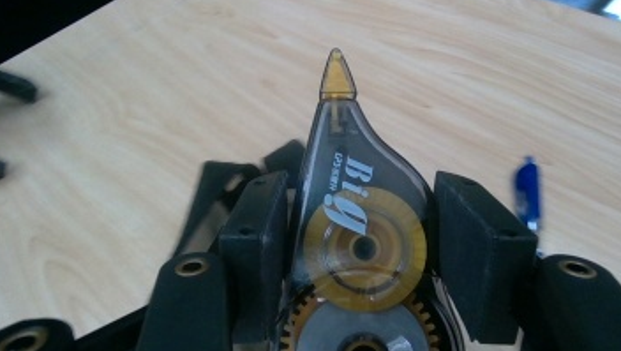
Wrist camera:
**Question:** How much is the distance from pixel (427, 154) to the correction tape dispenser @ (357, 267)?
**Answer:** ~21.6 cm

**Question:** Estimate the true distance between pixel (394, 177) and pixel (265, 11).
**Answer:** ~38.3 cm

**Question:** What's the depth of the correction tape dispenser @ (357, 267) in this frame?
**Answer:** ~8.7 cm

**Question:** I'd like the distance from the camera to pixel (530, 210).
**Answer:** ~23.9 cm

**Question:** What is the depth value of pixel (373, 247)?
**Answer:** ~8.8 cm

